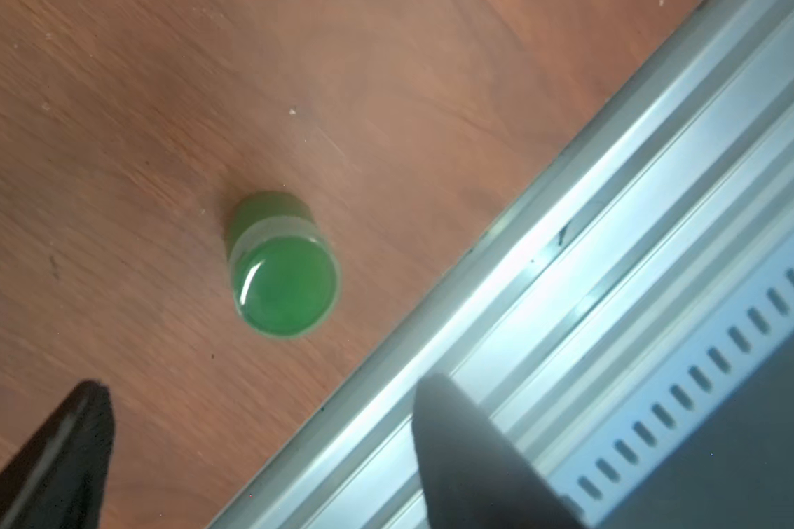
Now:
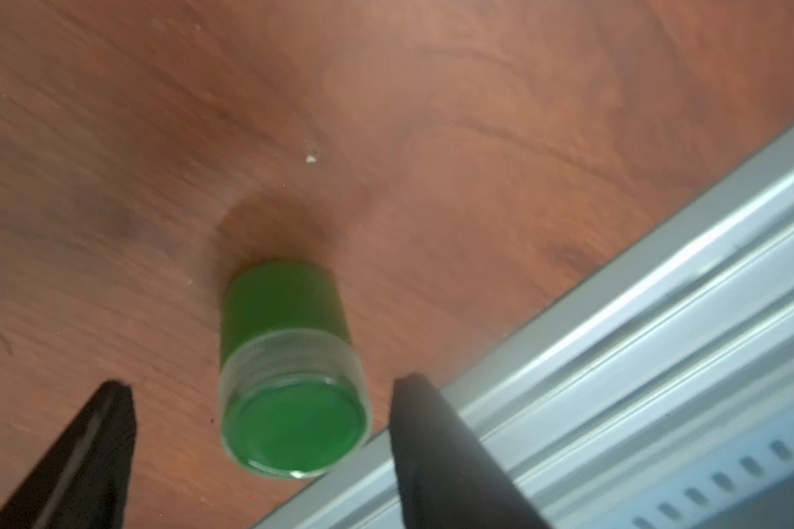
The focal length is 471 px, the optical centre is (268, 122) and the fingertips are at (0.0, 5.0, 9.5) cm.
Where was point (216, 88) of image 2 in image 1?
[231, 57]
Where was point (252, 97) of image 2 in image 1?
[254, 64]
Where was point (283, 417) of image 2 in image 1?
[279, 268]
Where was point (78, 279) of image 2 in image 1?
[120, 206]
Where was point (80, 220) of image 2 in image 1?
[128, 154]
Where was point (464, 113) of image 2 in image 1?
[393, 82]
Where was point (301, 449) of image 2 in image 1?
[293, 303]
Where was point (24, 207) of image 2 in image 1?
[90, 142]
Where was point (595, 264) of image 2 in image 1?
[499, 207]
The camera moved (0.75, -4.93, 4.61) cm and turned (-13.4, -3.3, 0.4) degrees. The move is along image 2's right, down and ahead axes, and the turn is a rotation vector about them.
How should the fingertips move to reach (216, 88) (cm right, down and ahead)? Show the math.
Match in image 1: (231, 57)
Lens distortion: small
With the camera's turn undone = (231, 57) rotated by (13.4, 3.3, -0.4) degrees = (256, -61)
Parallax in y = -61 - 88 = -149 px
Pixels from centre = -61 - 122 = -183 px
Depth = (focal length * move down - pixels from centre * move ahead) / parallax = (471 * (-4.93) - (-183) * 4.61) / (-149) = (-2322.03 - (-843.63)) / (-149) = -1478.4 / (-149) = 9.9 cm
Right of the camera = (x - centre x) * depth / focal length = (216 - 268) * 9.9 / 471 = -1.1 cm
Down from the camera = (y - centre y) * depth / focal length = (88 - 122) * 9.9 / 471 = -0.7 cm
Offset = (right, down, depth) - fingertips = (-1.1, -0.7, 9.9) - (0.0, 5.0, 9.5) = (-1.1, -5.7, 0.4) cm
Would the fingertips close on that exact spot? no
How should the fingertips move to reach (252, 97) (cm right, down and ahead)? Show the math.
Match in image 1: (254, 64)
Lens distortion: small
With the camera's turn undone = (254, 64) rotated by (13.4, 3.3, -0.4) degrees = (280, -53)
Parallax in y = -53 - 97 = -150 px
Pixels from centre = -53 - 122 = -175 px
Depth = (focal length * move down - pixels from centre * move ahead) / parallax = (471 * (-4.93) - (-175) * 4.61) / (-150) = (-2322.03 - (-806.75)) / (-150) = -1515.28 / (-150) = 10.1 cm
Right of the camera = (x - centre x) * depth / focal length = (252 - 268) * 10.1 / 471 = -0.3 cm
Down from the camera = (y - centre y) * depth / focal length = (97 - 122) * 10.1 / 471 = -0.5 cm
Offset = (right, down, depth) - fingertips = (-0.3, -0.5, 10.1) - (0.0, 5.0, 9.5) = (-0.3, -5.5, 0.6) cm
Would the fingertips close on that exact spot? no
